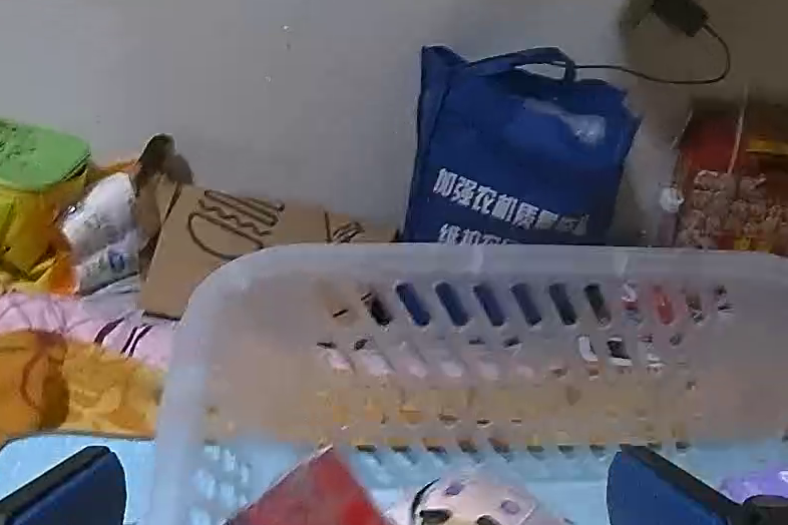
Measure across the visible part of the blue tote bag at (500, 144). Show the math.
True span ~ 25.2 cm
Edges: (417, 142), (628, 149)
Span in the image = sqrt((628 - 417)**2 + (149 - 142)**2) = 211 px
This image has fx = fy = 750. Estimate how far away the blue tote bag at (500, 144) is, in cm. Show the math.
Distance from the camera = focal length * true span / span in the image = 750 * 25.2 / 211 = 89.6 cm
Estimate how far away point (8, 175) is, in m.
0.879
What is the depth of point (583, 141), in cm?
82.1
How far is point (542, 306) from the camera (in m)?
0.314
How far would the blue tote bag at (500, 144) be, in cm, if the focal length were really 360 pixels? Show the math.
Distance from the camera = focal length * true span / span in the image = 360 * 25.2 / 211 = 43.0 cm
